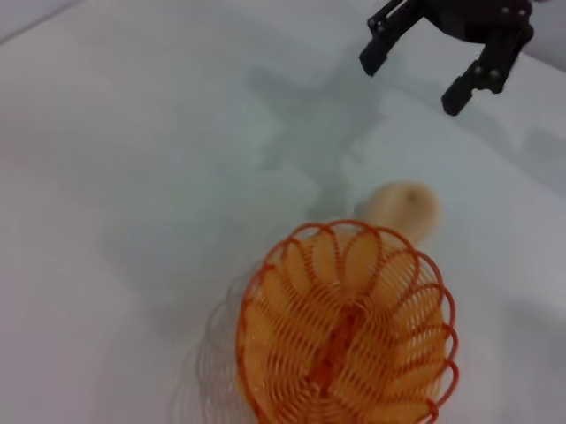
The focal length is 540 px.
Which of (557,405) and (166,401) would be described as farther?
(557,405)

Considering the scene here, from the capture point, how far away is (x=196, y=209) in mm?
421

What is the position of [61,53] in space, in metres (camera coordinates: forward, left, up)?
(0.502, 0.198, 0.149)

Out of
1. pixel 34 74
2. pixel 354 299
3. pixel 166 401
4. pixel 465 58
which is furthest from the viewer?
pixel 465 58

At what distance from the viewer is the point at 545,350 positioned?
1.405ft

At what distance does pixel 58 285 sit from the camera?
0.34 metres

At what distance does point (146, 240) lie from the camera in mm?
388

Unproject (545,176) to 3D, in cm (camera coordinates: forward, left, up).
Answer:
(60.4, -29.8, 4.3)

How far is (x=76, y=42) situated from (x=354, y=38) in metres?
0.34

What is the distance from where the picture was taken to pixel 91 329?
33.1 centimetres

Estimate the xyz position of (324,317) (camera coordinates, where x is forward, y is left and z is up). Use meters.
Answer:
(0.368, -0.032, -0.071)

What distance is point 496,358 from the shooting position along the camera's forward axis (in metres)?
0.41

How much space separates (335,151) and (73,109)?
23.9 cm

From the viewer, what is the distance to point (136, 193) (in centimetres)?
41.4

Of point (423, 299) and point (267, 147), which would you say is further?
point (267, 147)

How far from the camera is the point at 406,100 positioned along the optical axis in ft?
2.05

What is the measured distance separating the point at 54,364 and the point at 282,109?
33.0cm

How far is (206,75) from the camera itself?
1.790ft

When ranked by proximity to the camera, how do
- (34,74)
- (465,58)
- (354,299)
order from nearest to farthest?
(354,299), (34,74), (465,58)

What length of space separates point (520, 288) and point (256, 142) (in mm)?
264

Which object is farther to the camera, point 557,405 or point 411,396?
point 557,405

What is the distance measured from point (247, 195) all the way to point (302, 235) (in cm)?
6.8
